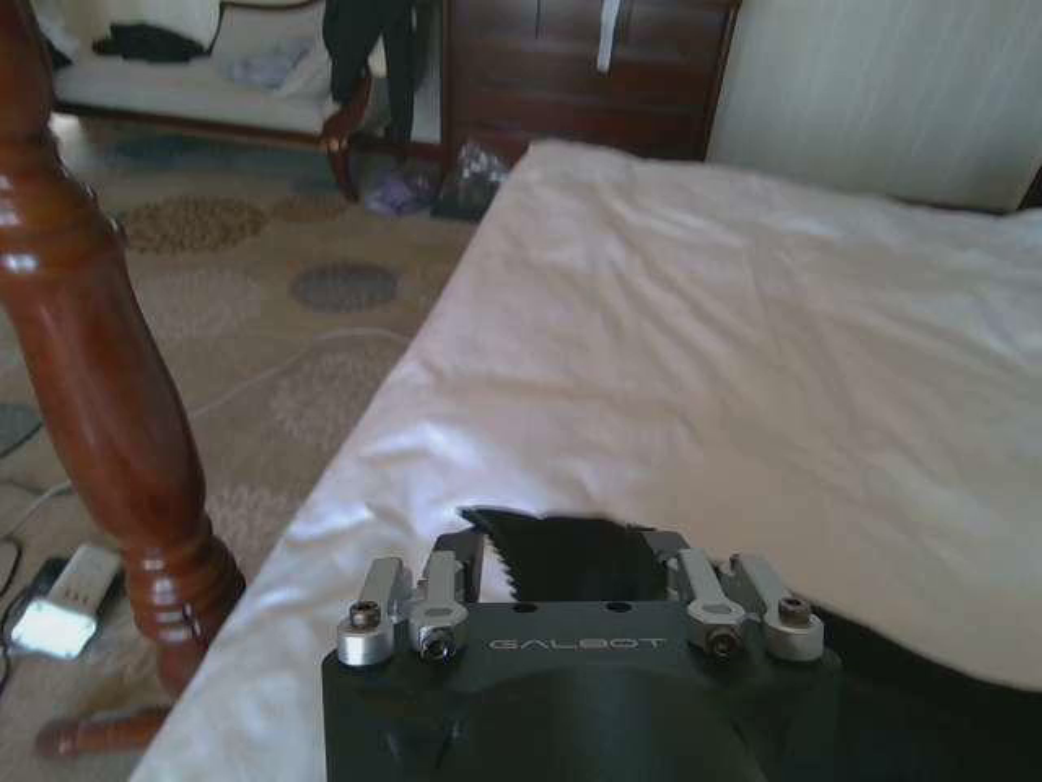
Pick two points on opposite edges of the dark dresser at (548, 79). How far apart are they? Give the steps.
True size ≈ 114.1 cm
Endpoints: (445, 79), (722, 79)
Size in pixels = 722 − 445 = 277 px
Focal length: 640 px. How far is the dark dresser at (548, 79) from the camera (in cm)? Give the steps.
Depth = focal length × true size ÷ size in pixels = 640 × 114.1 ÷ 277 = 263.6 cm
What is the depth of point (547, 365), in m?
0.704
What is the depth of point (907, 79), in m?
2.867
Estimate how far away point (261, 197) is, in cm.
273.2
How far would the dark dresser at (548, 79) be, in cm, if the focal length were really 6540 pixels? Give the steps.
Depth = focal length × true size ÷ size in pixels = 6540 × 114.1 ÷ 277 = 2693.9 cm
